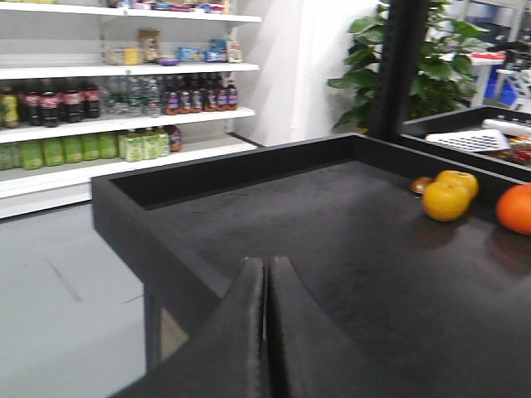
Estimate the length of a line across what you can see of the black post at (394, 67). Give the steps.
Physical size ≈ 9.2 cm
Opposite edges: (380, 65), (415, 71)
Apparent size = sqrt((415 - 380)^2 + (71 - 65)^2) = 36 px
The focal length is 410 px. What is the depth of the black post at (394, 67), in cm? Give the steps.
Depth = focal length * physical size / apparent size = 410 * 9.2 / 36 = 104.8 cm
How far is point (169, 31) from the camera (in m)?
2.722
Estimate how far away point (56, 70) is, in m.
2.149
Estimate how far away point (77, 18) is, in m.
2.364
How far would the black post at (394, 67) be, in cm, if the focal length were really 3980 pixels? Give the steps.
Depth = focal length * physical size / apparent size = 3980 * 9.2 / 36 = 1017.1 cm
